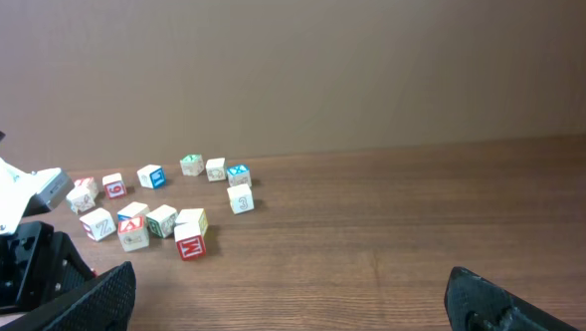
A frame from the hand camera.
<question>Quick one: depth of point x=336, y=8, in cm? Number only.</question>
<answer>52.0</answer>
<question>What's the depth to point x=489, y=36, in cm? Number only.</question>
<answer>53.3</answer>
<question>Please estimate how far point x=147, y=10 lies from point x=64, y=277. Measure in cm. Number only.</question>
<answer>43.4</answer>
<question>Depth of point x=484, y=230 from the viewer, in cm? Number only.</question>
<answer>38.3</answer>
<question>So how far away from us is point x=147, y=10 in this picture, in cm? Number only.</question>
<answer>52.9</answer>
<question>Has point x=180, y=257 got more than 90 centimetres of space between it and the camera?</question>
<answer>Nope</answer>
